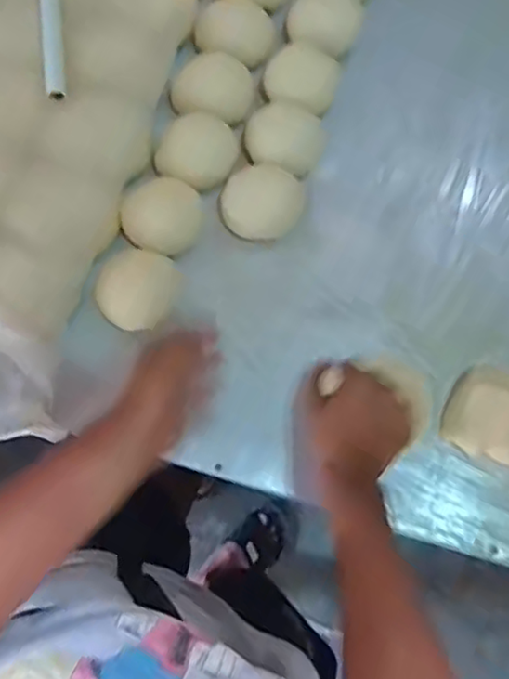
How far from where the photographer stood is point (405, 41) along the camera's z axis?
72.5 cm

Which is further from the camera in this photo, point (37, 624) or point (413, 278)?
point (413, 278)

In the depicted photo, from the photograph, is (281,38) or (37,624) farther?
(281,38)

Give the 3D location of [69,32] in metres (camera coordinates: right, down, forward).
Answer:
(-0.205, -0.340, 0.639)

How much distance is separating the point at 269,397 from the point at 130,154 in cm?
30.7

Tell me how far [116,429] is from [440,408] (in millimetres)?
348

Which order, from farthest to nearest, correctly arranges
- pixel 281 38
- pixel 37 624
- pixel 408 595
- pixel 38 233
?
pixel 281 38 → pixel 38 233 → pixel 408 595 → pixel 37 624

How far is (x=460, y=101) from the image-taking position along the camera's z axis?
71.6cm

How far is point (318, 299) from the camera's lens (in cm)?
66.4

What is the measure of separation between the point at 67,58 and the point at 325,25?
0.315 m

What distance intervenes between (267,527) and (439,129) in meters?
0.974

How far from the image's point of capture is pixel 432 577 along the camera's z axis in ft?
4.720

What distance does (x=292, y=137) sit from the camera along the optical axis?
26.54 inches

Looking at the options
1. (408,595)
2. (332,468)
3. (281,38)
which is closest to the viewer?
(408,595)

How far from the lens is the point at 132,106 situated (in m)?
0.649

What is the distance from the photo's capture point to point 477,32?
0.724 metres

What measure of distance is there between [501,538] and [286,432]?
0.230 m

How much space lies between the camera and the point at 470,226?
2.260 ft

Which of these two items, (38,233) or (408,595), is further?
(38,233)

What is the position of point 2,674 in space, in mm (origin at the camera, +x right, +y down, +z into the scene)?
(-134, 175, 343)

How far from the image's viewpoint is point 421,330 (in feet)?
2.177

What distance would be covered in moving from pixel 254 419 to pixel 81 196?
304mm

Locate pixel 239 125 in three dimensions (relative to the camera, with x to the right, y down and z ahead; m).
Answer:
(-0.018, -0.256, 0.707)
